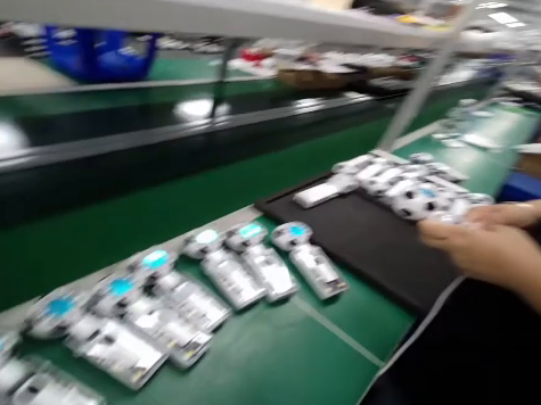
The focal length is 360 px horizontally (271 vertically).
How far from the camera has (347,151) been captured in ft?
5.039

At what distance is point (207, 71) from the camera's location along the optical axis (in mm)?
1366

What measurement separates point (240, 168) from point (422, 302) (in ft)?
2.252

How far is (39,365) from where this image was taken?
425 mm

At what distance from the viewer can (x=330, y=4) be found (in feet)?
2.240

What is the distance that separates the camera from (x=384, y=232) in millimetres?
764

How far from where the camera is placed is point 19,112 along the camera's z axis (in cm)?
107.2

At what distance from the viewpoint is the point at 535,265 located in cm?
37.4

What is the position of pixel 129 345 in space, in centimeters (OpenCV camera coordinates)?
(-16.0, 20.8, 45.2)

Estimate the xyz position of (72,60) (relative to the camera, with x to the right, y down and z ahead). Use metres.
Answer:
(-0.642, -0.609, 1.059)

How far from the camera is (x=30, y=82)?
98.7cm

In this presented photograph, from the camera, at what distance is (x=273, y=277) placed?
23.50 inches

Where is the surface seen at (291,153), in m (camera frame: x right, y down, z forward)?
(0.082, -0.256, 1.333)
